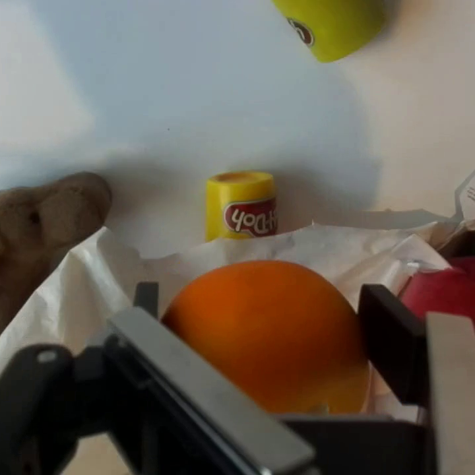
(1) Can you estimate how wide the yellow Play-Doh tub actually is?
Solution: ~3.9 cm
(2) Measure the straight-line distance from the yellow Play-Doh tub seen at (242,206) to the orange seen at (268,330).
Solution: ~13.1 cm
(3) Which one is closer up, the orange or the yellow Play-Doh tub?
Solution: the orange
